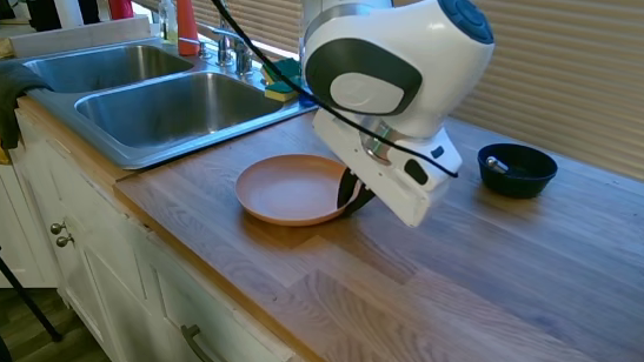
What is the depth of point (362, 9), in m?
0.42
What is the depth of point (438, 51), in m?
0.42
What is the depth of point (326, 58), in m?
0.41
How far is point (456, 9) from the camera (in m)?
0.41
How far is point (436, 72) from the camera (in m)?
0.43
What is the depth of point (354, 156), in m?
0.59
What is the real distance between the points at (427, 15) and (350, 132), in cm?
19.9
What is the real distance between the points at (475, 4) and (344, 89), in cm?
14.8
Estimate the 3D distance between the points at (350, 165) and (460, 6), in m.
0.25
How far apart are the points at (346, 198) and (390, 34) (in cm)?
28.4
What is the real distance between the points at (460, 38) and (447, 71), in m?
0.03
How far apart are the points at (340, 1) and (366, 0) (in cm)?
2.5
